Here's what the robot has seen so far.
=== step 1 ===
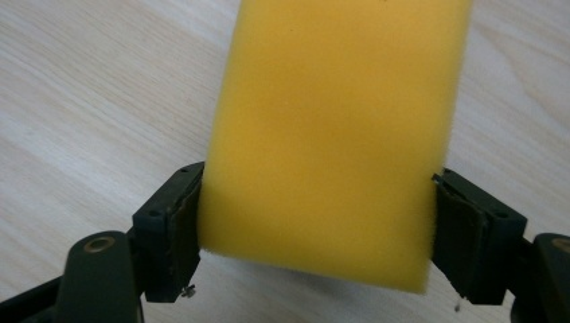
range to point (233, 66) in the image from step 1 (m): 0.091
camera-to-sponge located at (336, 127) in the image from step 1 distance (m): 0.086
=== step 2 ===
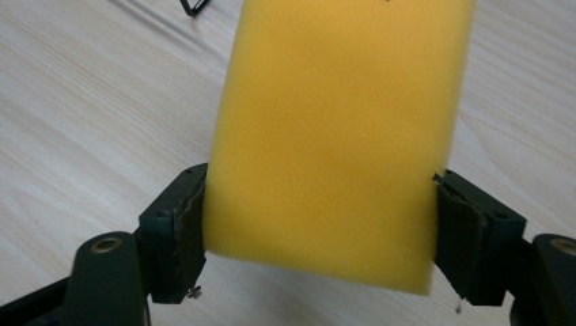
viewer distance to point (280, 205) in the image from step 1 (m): 0.085
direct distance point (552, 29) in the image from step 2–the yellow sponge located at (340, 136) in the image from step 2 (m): 0.216
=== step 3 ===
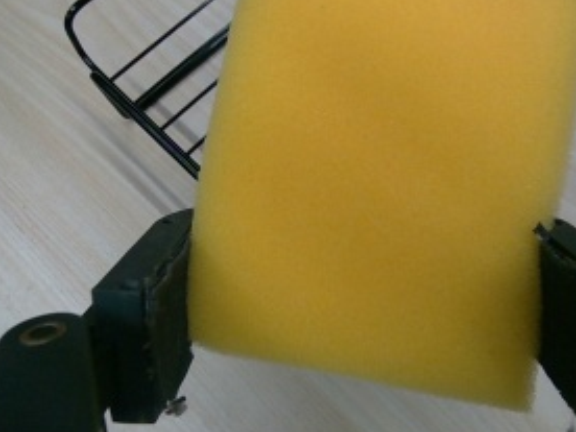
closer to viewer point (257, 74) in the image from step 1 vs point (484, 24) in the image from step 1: point (257, 74) in the image from step 1
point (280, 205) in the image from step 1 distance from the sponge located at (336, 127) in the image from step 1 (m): 0.028
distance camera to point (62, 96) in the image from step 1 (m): 0.127
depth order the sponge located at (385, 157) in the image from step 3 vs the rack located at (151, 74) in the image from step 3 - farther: rack
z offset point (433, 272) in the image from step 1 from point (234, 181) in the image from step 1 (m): 0.036
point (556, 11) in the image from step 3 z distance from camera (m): 0.085
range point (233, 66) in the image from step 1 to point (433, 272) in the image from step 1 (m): 0.113
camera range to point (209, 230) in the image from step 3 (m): 0.089
